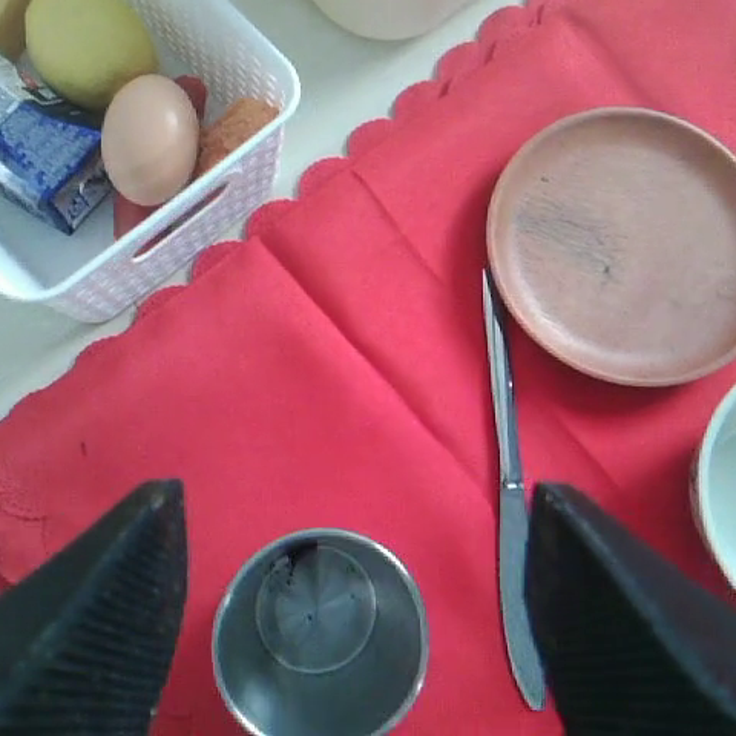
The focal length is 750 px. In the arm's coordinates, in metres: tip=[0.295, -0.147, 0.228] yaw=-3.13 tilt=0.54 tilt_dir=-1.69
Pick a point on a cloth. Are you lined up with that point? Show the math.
Cloth: at (305, 382)
Spot straight below the gripper: (317, 491)
Offset right in the image ≈ -0.006 m
Offset up in the image ≈ 0.051 m
Image right, in the arm's axes = (cos(yaw), sin(yaw)) = (cos(-3.13), sin(-3.13)) = (-1.000, -0.012)
Image up, in the arm's axes = (-sin(yaw), cos(yaw)) = (0.012, -1.000)
Move = offset right × image right + offset up × image up = -0.006 × (-1.000, -0.012) + 0.051 × (0.012, -1.000) = (0.007, -0.051) m
Target = tip + move = (0.295, -0.147) + (0.007, -0.051) = (0.302, -0.198) m
Length of the move = √(0.007² + (-0.051)²) = 0.051 m
Lined up (within 0.02 m)? 0.051 ≥ 0.02, so no
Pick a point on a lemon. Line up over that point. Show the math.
Lemon: at (91, 46)
Spot straight below the gripper: (317, 491)
Offset right in the image ≈ -0.107 m
Offset up in the image ≈ 0.198 m
Image right, in the arm's axes = (cos(yaw), sin(yaw)) = (cos(-3.13), sin(-3.13)) = (-1.000, -0.012)
Image up, in the arm's axes = (-sin(yaw), cos(yaw)) = (0.012, -1.000)
Move = offset right × image right + offset up × image up = -0.107 × (-1.000, -0.012) + 0.198 × (0.012, -1.000) = (0.109, -0.197) m
Target = tip + move = (0.295, -0.147) + (0.109, -0.197) = (0.404, -0.344) m
Length of the move = √(0.109² + (-0.197)²) = 0.225 m
Lined up before moving (within 0.02 m)? 0.225 ≥ 0.02, so no
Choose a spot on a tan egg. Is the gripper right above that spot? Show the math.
Tan egg: at (149, 144)
Spot straight below the gripper: (317, 491)
Offset right in the image ≈ -0.075 m
Offset up in the image ≈ 0.145 m
Image right, in the arm's axes = (cos(yaw), sin(yaw)) = (cos(-3.13), sin(-3.13)) = (-1.000, -0.012)
Image up, in the arm's axes = (-sin(yaw), cos(yaw)) = (0.012, -1.000)
Move = offset right × image right + offset up × image up = -0.075 × (-1.000, -0.012) + 0.145 × (0.012, -1.000) = (0.077, -0.144) m
Target = tip + move = (0.295, -0.147) + (0.077, -0.144) = (0.372, -0.291) m
Length of the move = √(0.077² + (-0.144)²) = 0.163 m
Lined up (within 0.02 m)? 0.163 ≥ 0.02, so no
